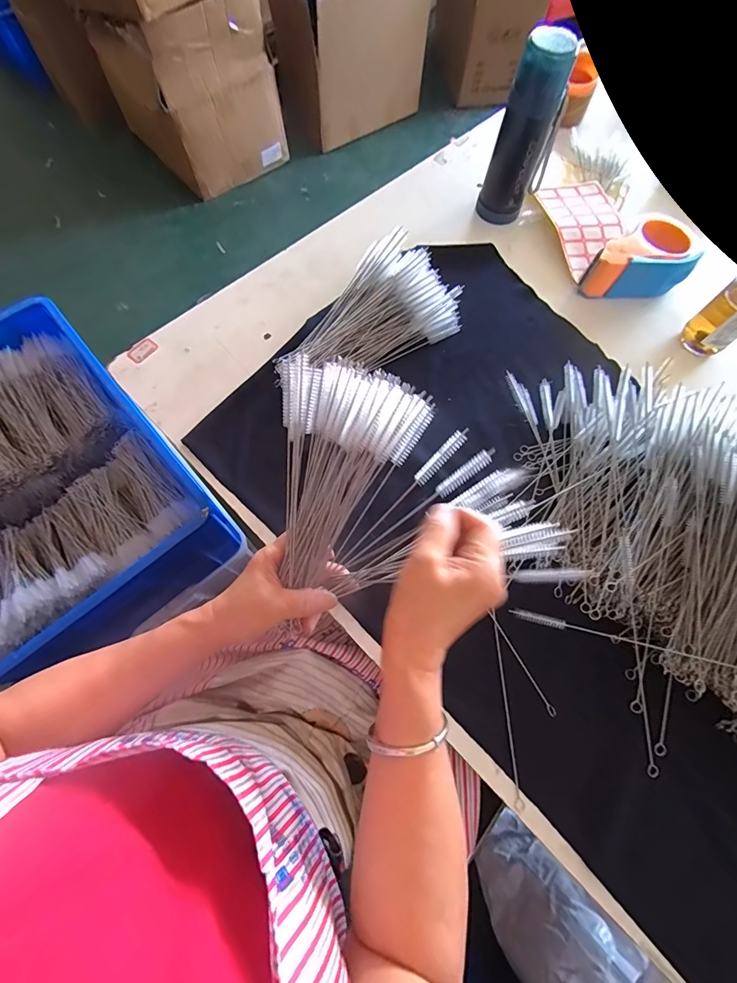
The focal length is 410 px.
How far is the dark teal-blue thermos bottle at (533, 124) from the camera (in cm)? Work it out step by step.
Opposite edges: (558, 26), (497, 225)
Actual span ≈ 29.3 cm
Span in pixels = √((558 − 497)² + (225 − 26)²) = 208 px
Depth = focal length × actual span ÷ span in pixels = 410 × 29.3 ÷ 208 = 57.8 cm
